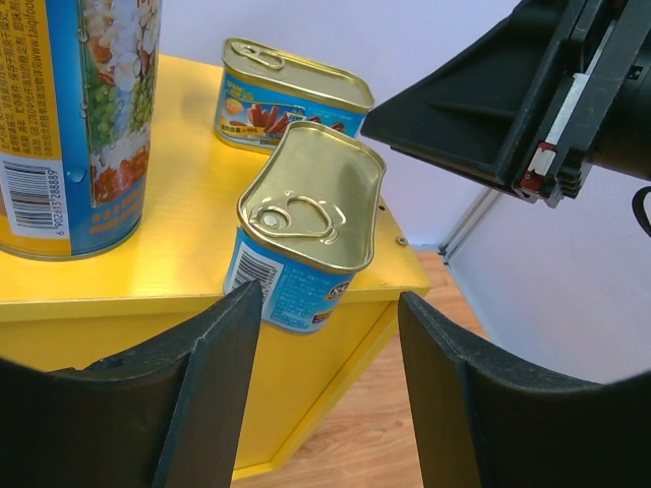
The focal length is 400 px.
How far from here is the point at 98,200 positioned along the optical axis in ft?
0.486

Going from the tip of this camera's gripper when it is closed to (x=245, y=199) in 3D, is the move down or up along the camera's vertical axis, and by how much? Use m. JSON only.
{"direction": "up", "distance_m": 0.037}

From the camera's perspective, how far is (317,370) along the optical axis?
0.294 metres

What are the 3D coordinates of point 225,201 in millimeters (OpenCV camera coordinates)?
(-59, -26, 221)

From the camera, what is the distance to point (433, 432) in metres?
0.098

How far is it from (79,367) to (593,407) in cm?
21.0

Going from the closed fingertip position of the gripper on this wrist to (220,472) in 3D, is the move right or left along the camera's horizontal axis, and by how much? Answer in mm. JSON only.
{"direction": "left", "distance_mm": 27}

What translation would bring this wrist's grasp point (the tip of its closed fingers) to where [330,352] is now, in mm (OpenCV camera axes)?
(0, 54, 127)

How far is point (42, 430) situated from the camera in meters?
0.042

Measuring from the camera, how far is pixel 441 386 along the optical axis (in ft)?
0.299

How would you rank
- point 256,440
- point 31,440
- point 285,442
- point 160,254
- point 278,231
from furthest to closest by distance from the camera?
point 285,442 > point 256,440 > point 160,254 > point 278,231 > point 31,440

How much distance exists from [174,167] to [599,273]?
2.214 ft

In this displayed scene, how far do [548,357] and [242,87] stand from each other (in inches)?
28.06

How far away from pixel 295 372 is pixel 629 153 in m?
0.230

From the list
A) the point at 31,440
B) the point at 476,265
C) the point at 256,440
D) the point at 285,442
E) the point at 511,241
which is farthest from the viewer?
the point at 476,265

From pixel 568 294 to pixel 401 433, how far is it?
38.6 centimetres

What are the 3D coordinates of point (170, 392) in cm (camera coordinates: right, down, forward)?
(-2.7, 2.5, 6.7)

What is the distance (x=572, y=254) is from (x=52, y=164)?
2.459 feet

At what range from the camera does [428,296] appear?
769mm

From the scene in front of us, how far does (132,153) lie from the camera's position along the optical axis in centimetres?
15.5

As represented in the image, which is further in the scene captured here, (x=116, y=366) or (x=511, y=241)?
(x=511, y=241)

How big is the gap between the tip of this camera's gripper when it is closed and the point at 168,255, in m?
0.082

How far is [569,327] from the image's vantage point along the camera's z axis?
0.680 metres

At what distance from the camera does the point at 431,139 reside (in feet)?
0.598

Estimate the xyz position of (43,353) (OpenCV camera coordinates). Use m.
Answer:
(-0.126, 0.046, 0.171)

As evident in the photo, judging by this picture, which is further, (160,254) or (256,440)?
(256,440)

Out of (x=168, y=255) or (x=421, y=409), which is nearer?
(x=421, y=409)
